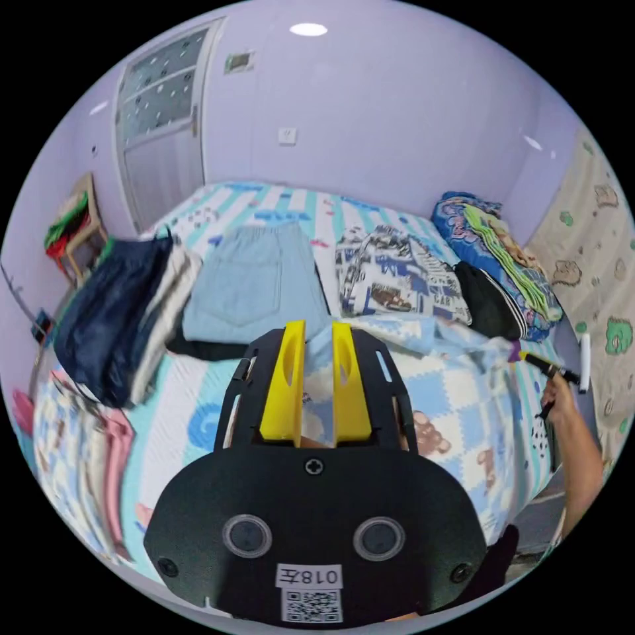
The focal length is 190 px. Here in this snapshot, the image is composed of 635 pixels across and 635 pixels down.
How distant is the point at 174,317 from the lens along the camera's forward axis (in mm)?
385

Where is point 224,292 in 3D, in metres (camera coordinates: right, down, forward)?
(-0.234, -0.077, 0.422)

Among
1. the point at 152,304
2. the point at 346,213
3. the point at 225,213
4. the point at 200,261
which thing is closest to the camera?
the point at 152,304

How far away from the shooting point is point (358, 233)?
2.840ft

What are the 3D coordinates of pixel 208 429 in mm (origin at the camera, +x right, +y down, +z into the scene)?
(-226, 217, 303)

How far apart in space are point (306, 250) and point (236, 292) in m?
0.253

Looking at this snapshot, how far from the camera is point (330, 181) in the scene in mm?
1125

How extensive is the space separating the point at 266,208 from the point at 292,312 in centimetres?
78.5

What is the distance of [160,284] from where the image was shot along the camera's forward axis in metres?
0.362

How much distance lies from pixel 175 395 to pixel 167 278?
0.959 feet

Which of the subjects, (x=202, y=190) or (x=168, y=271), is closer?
(x=168, y=271)

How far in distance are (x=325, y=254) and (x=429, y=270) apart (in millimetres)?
378

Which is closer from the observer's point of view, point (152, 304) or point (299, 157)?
point (152, 304)

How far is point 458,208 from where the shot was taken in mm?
997

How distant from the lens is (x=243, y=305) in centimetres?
41.7

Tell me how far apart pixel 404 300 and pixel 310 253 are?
305mm

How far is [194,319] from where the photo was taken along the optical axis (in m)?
0.361

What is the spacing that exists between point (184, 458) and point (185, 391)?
14.8 centimetres

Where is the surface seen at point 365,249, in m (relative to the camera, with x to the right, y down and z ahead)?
(0.143, -0.228, 0.542)

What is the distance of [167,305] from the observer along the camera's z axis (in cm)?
38.5

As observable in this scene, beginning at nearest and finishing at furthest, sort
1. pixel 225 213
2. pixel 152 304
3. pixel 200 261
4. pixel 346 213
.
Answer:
pixel 152 304 → pixel 200 261 → pixel 225 213 → pixel 346 213

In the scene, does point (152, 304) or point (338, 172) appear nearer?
point (152, 304)

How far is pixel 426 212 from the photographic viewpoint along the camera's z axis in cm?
125.5
